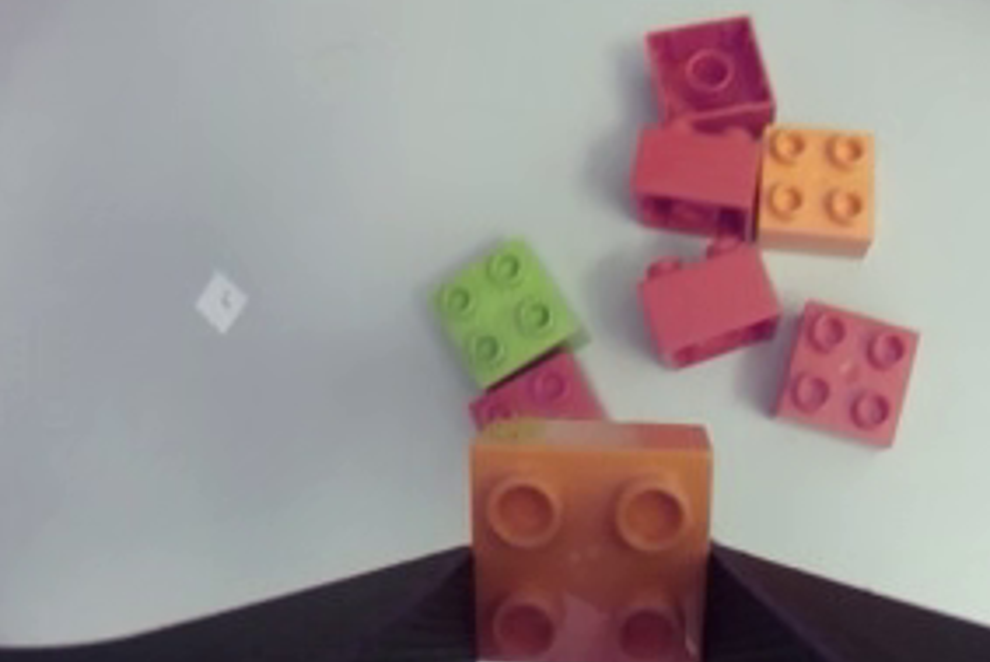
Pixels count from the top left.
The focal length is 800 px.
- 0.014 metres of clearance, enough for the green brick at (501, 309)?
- no
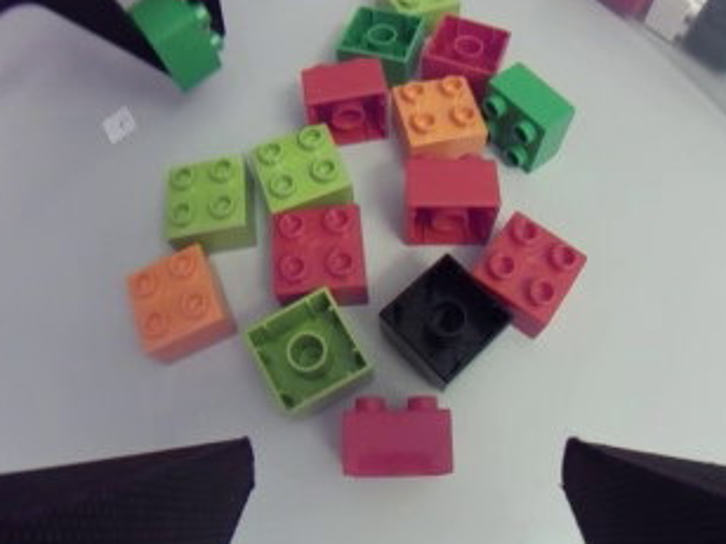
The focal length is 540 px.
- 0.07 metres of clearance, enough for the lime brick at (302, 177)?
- yes
